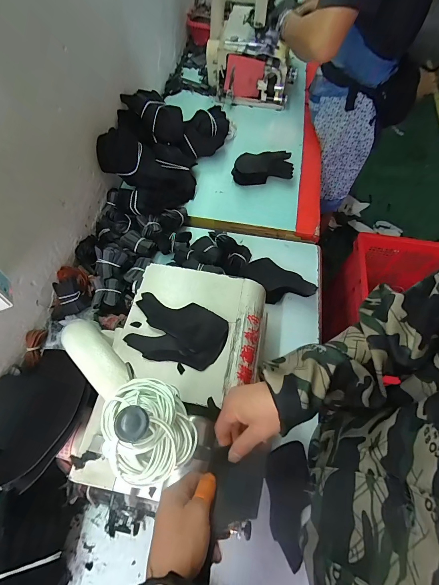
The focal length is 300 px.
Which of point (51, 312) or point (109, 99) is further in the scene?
point (109, 99)

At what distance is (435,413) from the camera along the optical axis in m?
0.266

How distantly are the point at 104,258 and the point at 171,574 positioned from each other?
53.9cm

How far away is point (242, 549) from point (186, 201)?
734 millimetres

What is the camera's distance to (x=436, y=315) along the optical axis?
32.4 cm

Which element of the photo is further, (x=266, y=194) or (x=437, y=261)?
(x=437, y=261)

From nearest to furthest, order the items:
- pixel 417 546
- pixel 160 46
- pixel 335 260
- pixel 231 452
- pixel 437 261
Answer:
pixel 417 546 → pixel 231 452 → pixel 160 46 → pixel 437 261 → pixel 335 260

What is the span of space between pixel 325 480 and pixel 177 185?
2.185ft

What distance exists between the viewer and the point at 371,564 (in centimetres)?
25.9

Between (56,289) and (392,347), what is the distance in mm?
562

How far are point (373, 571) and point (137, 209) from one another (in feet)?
2.322

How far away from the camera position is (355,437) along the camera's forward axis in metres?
0.353

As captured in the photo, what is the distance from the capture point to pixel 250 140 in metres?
0.964

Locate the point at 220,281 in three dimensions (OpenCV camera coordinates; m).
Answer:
(0.002, -0.020, 0.515)

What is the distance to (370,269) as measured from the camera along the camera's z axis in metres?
1.111

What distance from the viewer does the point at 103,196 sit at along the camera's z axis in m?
0.719

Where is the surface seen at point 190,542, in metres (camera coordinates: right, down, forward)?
(-0.026, 0.225, 0.266)

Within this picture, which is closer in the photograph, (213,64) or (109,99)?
(109,99)

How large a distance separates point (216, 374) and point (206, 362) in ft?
0.074

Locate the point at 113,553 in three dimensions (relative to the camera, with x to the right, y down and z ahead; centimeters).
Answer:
(-16.0, 39.3, 44.7)

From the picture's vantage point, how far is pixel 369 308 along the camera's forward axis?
396 millimetres

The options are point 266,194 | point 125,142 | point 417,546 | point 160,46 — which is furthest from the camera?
point 160,46

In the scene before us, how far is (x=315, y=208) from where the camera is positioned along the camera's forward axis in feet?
3.401
